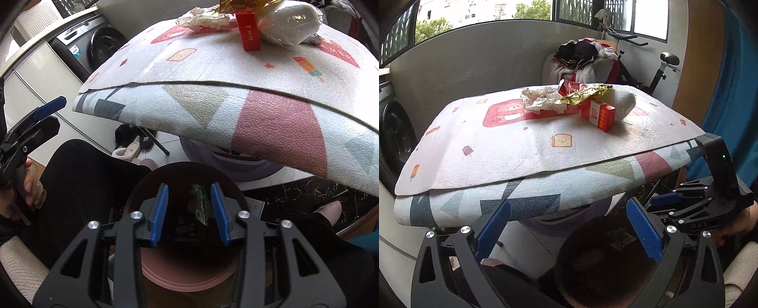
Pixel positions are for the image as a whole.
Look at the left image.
Operator: Give the 3D distance separating the washing machine at (94, 47) and the spot at pixel (116, 153). Answer in cm. No need to be exact.
Robot: 71
Operator: Give the 3D distance separating the spot at pixel (108, 164) and the spot at pixel (173, 39). Answer in cm. No need to be exact.
Robot: 34
Operator: Give the 3D distance separating the spot at pixel (218, 60) and the spot at pixel (280, 117). Answer in cm. No need to be exact.
Robot: 11
Operator: Give the 3D distance separating the spot at pixel (255, 59) and the spot at pixel (133, 207). Answer in cm. No need to be exact.
Robot: 34
Operator: From this vantage point, how far off is the washing machine at (94, 47)? Answer in cm. No need to be exact.
Robot: 59
